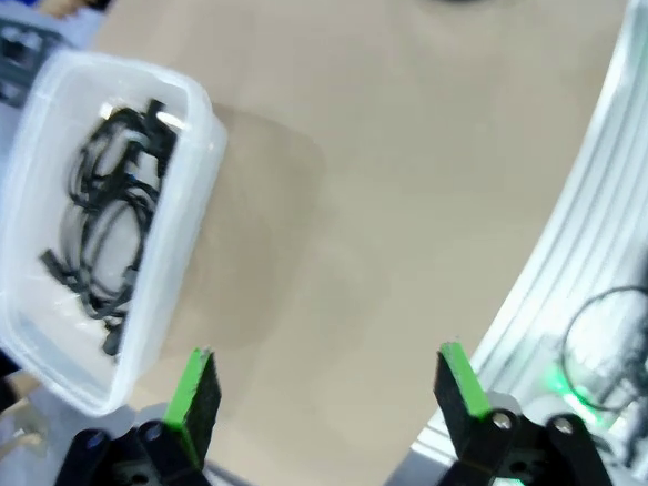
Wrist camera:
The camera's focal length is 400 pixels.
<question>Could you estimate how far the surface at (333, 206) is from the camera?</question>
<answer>398 millimeters</answer>
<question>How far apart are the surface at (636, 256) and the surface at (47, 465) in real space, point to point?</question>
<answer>2626 millimeters</answer>
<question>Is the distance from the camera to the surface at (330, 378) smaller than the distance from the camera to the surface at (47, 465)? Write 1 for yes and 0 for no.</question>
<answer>1</answer>
